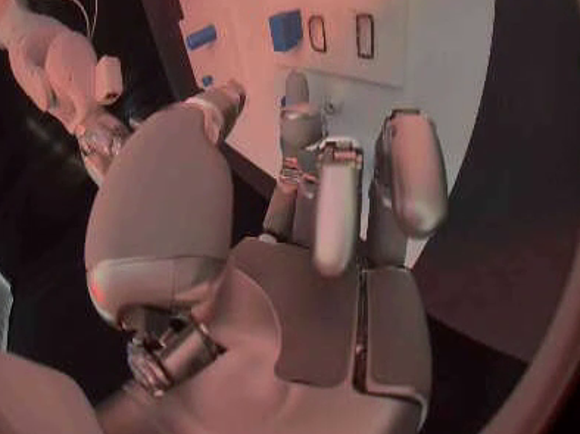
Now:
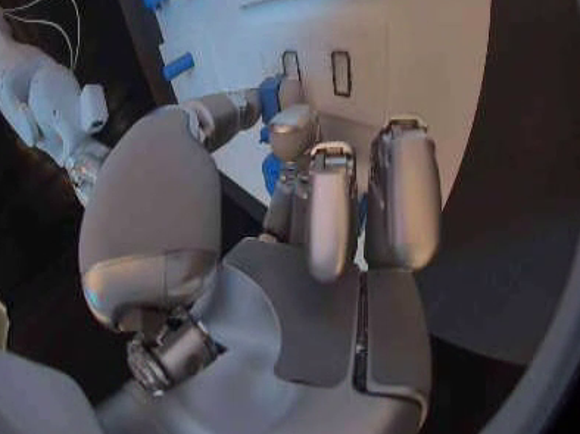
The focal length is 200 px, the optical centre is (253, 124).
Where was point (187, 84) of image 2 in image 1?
[208, 56]
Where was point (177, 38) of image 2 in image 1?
[200, 10]
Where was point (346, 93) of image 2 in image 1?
[369, 55]
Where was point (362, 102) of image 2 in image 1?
[384, 64]
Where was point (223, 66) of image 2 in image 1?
[246, 37]
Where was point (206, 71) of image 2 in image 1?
[229, 42]
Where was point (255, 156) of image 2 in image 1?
[270, 128]
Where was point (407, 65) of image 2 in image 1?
[424, 30]
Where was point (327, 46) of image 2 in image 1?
[351, 11]
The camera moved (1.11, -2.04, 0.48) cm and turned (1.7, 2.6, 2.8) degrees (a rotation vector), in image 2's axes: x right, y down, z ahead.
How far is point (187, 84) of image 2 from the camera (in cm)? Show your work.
Same point in image 1: (208, 56)
Lens distortion: too large to triangulate
Estimated depth: about 28.6 cm
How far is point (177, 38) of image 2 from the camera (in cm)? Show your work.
Same point in image 1: (200, 10)
Lens distortion: too large to triangulate
Estimated depth: about 25.5 cm
